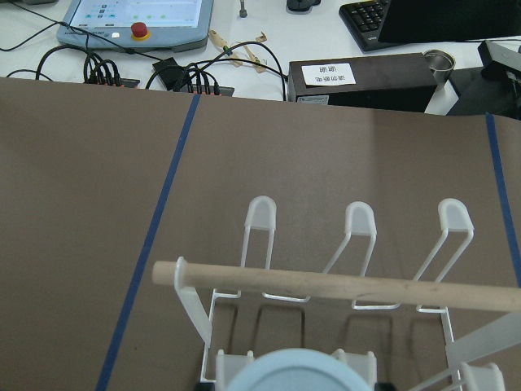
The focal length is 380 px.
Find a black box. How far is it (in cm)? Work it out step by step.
Location: (396, 81)
Endpoints: (289, 72), (436, 83)
Span in pixels = sqrt((436 - 289)^2 + (83 - 72)^2) = 147 px
Actual span: about 23.2 cm
Depth = focal length * actual span / span in pixels = 380 * 23.2 / 147 = 60.0 cm
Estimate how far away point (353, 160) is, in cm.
47.2
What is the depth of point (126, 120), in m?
0.51
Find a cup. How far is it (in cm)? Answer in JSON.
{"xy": [440, 61], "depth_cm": 64.0}
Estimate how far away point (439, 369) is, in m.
0.34
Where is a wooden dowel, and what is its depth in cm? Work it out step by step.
Location: (286, 283)
Endpoints: (351, 299), (353, 276)
Span in pixels = sqrt((353 - 351)^2 + (299 - 276)^2) = 23 px
Actual span: about 1.3 cm
Depth = focal length * actual span / span in pixels = 380 * 1.3 / 23 = 21.5 cm
